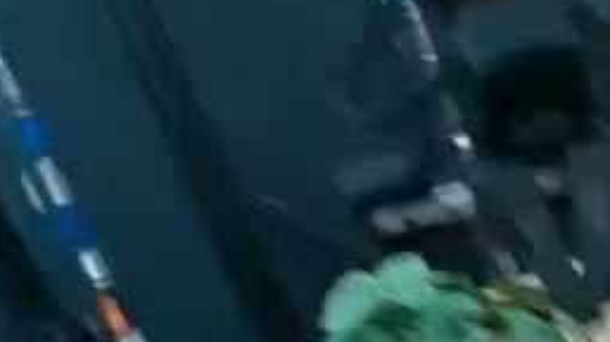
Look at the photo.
(1) What's the depth of the spot at pixel x=492, y=10 in this frame?
Options: 216 mm | 335 mm | 520 mm | 806 mm
Solution: 335 mm
(2) how far is it the spot at pixel x=226, y=309 to the spot at pixel x=217, y=319
Options: 79 mm | 38 mm | 55 mm
Solution: 38 mm
(3) How far into the scene is the spot at pixel x=207, y=195, counting from the camera?
Options: 808 mm | 486 mm
Solution: 808 mm
(4) Can you tell how far the spot at pixel x=350, y=319 is from the camera?
Options: 275 mm | 59 mm | 594 mm | 127 mm
Solution: 594 mm
(5) How far back from the lens is the spot at pixel x=226, y=309?
Options: 2531 mm | 3653 mm | 1753 mm
Solution: 1753 mm
(6) Tell me if the spot at pixel x=307, y=331 is beyond 2000 mm from the camera.
Options: No | Yes
Solution: No
(7) Does the gap between the lens and the spot at pixel x=39, y=160 exceed 1000 mm?
Options: Yes | No
Solution: Yes
(8) What's the camera's distance to the spot at pixel x=217, y=319?
Options: 3294 mm | 1772 mm
Solution: 1772 mm
